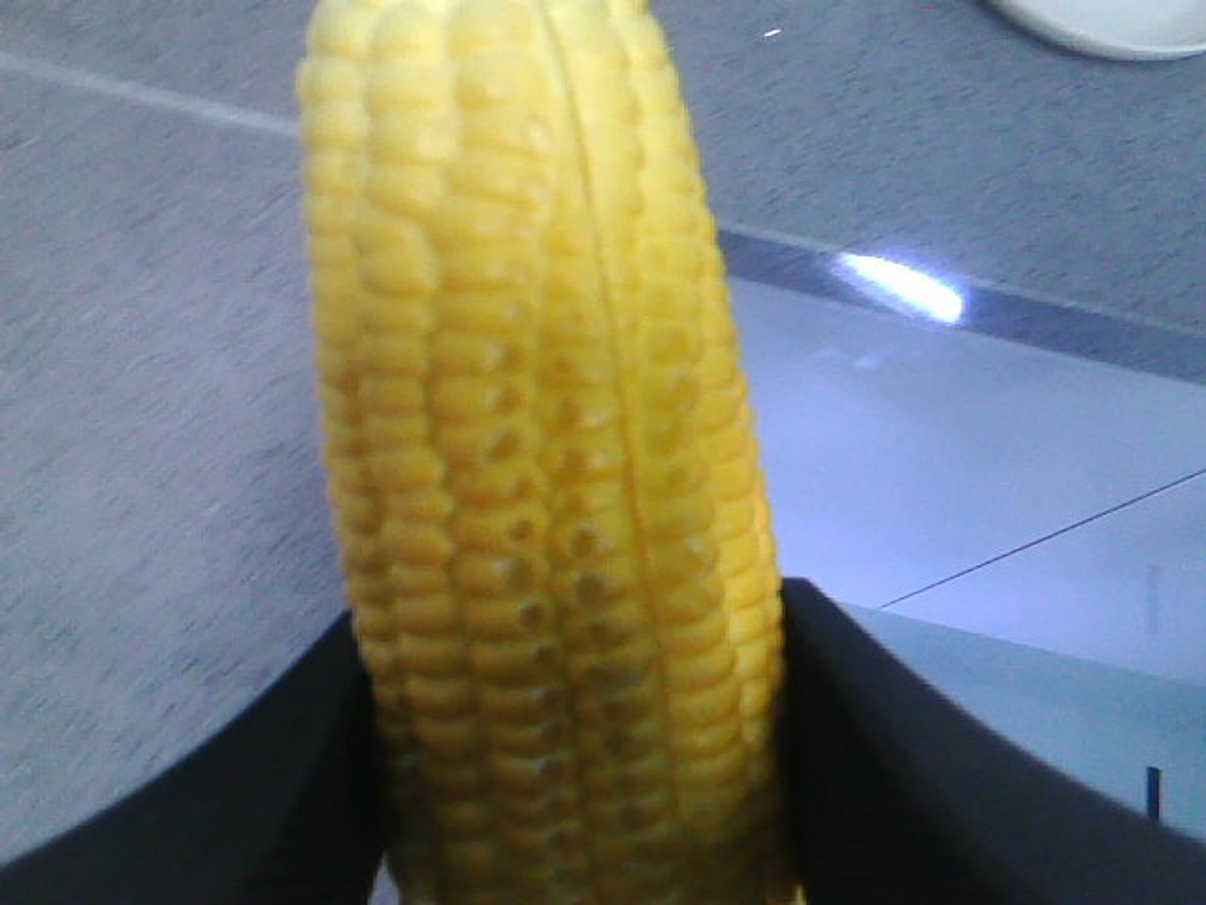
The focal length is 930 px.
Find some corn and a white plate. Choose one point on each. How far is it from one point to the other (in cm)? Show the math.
Corn: at (551, 500), depth: about 9.0 cm
White plate: at (1124, 29), depth: about 46.6 cm
Difference across the image: about 33.9 cm
Depth difference = 46.6 - 9.0 = 37.6 cm
Total distance = sqrt(difference across the image^2 + depth difference^2) = sqrt(33.9^2 + 37.6^2) = 50.6 cm
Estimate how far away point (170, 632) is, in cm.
36.2
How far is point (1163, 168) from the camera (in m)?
0.451
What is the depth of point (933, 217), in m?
0.433
